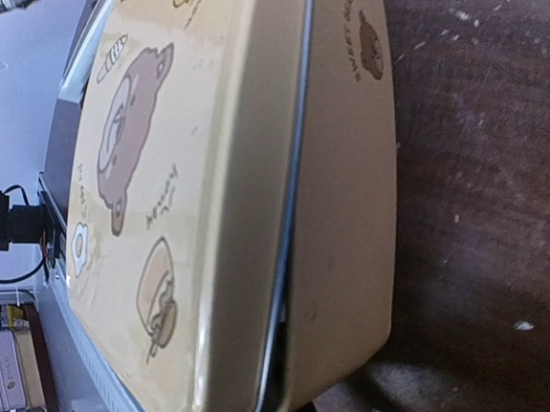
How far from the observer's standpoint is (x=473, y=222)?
3.01 inches

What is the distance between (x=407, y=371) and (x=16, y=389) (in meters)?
0.79

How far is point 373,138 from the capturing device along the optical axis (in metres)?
0.08

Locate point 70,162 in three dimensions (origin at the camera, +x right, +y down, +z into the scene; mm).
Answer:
(-267, -57, 364)

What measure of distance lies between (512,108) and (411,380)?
0.277 ft

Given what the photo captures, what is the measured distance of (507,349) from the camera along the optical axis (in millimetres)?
66

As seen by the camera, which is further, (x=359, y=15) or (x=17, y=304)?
(x=17, y=304)

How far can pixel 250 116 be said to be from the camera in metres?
0.05

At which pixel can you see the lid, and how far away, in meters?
[206, 177], 0.052 meters

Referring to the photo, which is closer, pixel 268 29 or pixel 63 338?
pixel 268 29

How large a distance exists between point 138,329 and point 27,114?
706mm

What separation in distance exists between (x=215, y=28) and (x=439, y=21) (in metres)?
0.07

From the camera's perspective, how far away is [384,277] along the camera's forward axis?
0.08 metres

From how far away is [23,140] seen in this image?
538 mm

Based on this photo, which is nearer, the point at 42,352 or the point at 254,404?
the point at 254,404

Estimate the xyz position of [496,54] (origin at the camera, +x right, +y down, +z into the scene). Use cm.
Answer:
(6.4, -4.4, 7.1)

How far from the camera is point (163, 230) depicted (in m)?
0.06

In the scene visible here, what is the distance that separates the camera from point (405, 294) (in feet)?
0.29
